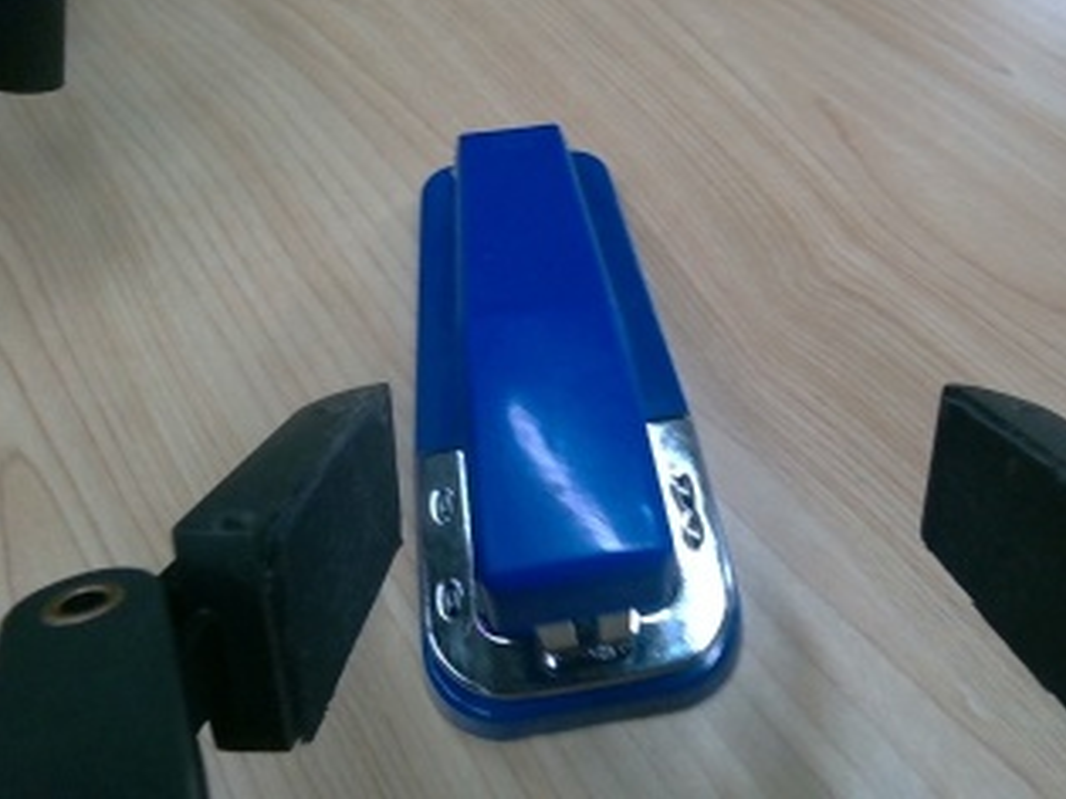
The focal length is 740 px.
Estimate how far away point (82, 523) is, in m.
0.149
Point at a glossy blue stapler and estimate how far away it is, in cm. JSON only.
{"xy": [576, 580], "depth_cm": 10.7}
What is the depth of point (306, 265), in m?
0.185
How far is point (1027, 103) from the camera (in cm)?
21.6
